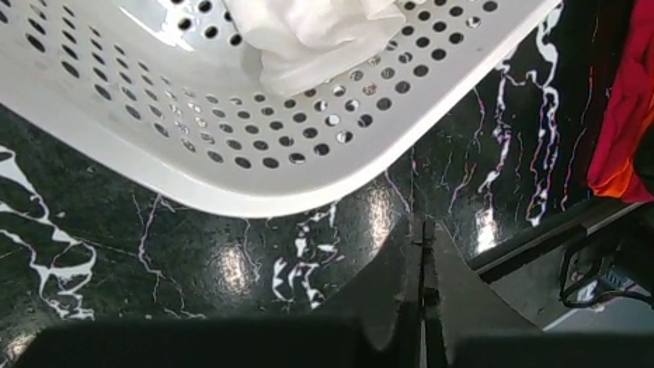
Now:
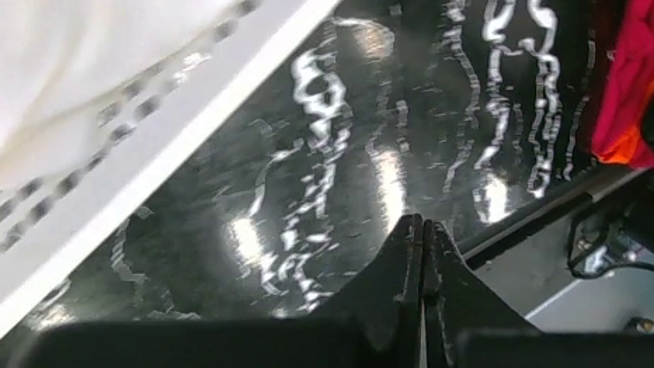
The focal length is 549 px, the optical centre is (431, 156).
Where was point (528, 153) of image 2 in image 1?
[527, 181]
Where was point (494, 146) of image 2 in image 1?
[496, 171]
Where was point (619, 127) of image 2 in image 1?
[614, 160]
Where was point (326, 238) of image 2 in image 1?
[333, 249]
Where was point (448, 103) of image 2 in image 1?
[456, 126]
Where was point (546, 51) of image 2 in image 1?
[548, 84]
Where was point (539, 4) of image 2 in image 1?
[544, 40]
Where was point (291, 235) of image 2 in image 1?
[301, 243]
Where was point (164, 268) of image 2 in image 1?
[183, 266]
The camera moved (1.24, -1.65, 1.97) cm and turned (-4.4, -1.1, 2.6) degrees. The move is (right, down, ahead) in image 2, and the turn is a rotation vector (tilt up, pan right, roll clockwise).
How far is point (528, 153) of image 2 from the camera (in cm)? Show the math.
In image 1: (527, 181)
Lens distortion: small
Without the rotation = (527, 181) rotated by (4.4, 1.1, -2.6) degrees = (538, 134)
Shift in y = 134 - 153 = -19 px
Pixels from centre = 134 - 156 = -22 px
Depth = (focal length · move down - pixels from centre · move ahead) / shift = (549 · (-1.65) - (-22) · 1.97) / (-19) = (-905.85 - (-43.34)) / (-19) = -862.51 / (-19) = 45.4 cm
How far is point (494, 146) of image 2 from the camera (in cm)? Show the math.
In image 1: (496, 171)
Lens distortion: small
Without the rotation = (496, 171) rotated by (4.4, 1.1, -2.6) degrees = (506, 126)
Shift in y = 126 - 146 = -20 px
Pixels from centre = 126 - 156 = -30 px
Depth = (focal length · move down - pixels from centre · move ahead) / shift = (549 · (-1.65) - (-30) · 1.97) / (-20) = (-905.85 - (-59.1)) / (-20) = -846.75 / (-20) = 42.3 cm
